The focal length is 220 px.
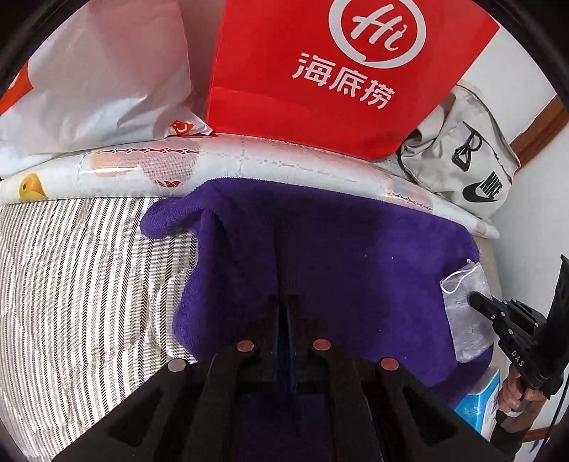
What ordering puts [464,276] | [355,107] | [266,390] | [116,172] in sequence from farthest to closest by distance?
[464,276] → [355,107] → [116,172] → [266,390]

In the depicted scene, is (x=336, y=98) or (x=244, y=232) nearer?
(x=244, y=232)

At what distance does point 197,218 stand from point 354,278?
0.12 meters

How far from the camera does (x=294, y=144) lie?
0.21 meters

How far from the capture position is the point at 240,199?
133 mm

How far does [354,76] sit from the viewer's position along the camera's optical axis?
0.14 metres

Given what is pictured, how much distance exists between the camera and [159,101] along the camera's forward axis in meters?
0.12

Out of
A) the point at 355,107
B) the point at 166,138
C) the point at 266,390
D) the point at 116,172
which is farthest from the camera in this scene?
the point at 355,107

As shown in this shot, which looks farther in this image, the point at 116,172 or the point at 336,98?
the point at 336,98

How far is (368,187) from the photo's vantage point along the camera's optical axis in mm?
173

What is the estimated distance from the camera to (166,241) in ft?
0.46

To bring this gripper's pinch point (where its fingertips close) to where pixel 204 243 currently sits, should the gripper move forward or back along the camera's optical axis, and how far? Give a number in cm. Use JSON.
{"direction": "back", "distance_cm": 1.8}

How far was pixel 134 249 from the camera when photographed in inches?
5.15

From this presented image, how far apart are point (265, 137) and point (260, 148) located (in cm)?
6.2

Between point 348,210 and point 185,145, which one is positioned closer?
point 185,145

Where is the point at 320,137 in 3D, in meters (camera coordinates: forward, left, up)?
(0.205, -0.041, 0.114)

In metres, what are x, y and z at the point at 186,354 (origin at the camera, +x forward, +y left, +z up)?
(0.118, 0.060, -0.069)

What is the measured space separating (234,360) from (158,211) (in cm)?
10.1

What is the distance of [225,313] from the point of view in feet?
0.36

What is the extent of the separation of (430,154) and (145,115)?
0.33 m

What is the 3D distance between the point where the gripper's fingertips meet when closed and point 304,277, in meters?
0.03

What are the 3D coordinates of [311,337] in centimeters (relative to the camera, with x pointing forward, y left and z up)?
(8.0, -1.2, -3.6)

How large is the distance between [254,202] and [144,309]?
103 mm

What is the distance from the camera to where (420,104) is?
0.515ft

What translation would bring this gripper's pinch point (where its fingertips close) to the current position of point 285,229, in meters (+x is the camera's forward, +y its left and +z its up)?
(0.024, -0.003, 0.047)

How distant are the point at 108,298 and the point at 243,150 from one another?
142mm

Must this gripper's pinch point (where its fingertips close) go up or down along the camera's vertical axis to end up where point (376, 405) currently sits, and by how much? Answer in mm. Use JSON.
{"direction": "down", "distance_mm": 17}
